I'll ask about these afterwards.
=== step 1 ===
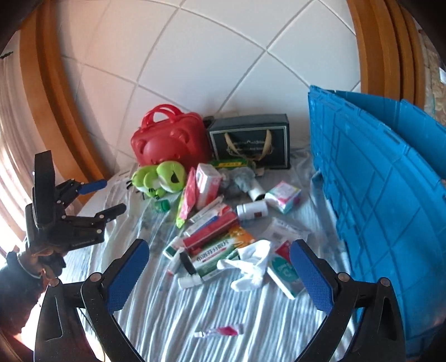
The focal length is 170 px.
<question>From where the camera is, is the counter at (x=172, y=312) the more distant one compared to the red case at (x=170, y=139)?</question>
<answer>no</answer>
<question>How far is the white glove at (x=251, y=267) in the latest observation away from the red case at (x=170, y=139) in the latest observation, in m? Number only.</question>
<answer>0.469</answer>
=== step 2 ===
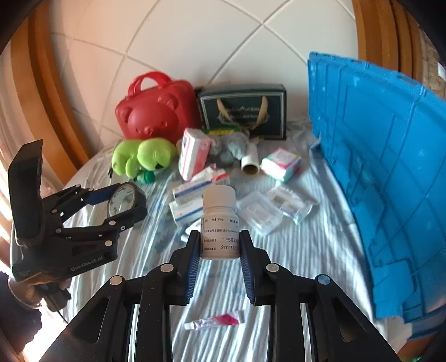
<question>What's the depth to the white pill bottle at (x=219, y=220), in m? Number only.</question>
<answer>0.113</answer>
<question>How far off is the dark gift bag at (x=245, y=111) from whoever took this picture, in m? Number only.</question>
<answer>0.499</answer>
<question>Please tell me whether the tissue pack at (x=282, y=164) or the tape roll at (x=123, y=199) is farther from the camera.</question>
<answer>tissue pack</answer>
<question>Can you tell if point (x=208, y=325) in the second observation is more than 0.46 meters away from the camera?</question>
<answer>no</answer>
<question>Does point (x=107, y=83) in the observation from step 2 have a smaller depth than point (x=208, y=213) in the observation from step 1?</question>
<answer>no</answer>
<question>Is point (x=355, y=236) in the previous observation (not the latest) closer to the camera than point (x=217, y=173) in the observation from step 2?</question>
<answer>yes</answer>
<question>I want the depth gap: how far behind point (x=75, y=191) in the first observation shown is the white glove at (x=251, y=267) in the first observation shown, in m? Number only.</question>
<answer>0.090</answer>
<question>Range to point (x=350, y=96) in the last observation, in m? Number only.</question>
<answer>0.189</answer>
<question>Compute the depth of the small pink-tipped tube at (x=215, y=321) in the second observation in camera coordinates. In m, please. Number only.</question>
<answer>0.211</answer>
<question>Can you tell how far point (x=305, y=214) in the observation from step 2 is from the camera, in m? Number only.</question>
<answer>0.312</answer>
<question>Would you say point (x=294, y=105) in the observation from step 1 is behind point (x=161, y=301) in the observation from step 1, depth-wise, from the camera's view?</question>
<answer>yes</answer>
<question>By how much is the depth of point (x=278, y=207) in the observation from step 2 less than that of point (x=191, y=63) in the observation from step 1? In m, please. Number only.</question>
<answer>0.228</answer>
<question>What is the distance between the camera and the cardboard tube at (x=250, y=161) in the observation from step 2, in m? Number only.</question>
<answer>0.422</answer>
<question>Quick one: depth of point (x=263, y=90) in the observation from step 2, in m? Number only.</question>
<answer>0.440</answer>
